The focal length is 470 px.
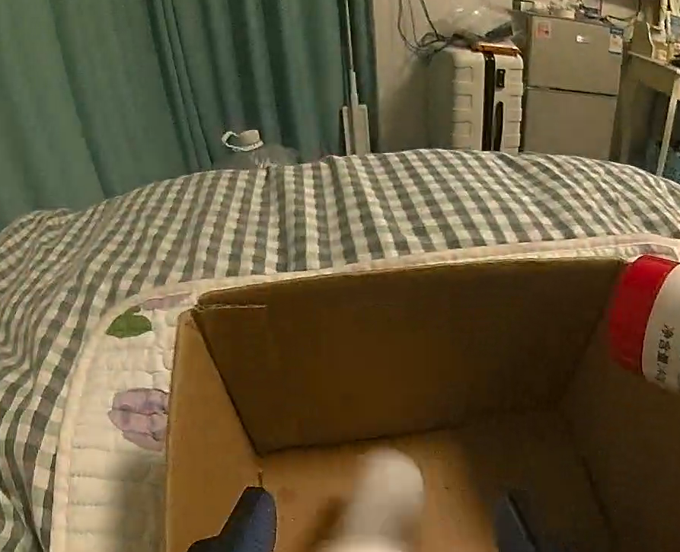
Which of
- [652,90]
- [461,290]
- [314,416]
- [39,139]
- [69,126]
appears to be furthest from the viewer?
[652,90]

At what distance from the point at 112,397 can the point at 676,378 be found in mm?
262

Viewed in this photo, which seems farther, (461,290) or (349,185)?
(349,185)

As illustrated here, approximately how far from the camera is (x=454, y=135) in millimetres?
1660

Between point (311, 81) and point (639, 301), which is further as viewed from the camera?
point (311, 81)

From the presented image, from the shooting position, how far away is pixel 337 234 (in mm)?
356

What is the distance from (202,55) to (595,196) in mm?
1961

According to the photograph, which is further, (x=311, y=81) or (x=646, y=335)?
(x=311, y=81)

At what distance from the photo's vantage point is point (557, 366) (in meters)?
0.211

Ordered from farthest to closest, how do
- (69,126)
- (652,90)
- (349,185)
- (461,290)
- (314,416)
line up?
(652,90)
(69,126)
(349,185)
(314,416)
(461,290)

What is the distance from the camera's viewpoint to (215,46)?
6.141ft

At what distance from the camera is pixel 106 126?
4.606 feet

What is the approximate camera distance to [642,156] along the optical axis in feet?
6.116

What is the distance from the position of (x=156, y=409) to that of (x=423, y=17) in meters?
2.002

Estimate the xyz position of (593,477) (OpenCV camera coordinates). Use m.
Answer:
(0.131, 0.099, 0.199)

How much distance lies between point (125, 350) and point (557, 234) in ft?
1.023

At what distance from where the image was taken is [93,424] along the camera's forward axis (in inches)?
8.68

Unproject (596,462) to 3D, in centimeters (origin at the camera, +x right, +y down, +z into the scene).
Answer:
(13.1, 9.0, 19.8)

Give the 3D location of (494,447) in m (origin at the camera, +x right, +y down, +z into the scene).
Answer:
(0.081, 0.088, 0.224)

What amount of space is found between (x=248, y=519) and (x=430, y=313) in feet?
0.372

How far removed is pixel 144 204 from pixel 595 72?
174.9 cm

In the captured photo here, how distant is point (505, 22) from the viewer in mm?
1474

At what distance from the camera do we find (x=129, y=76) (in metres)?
1.577
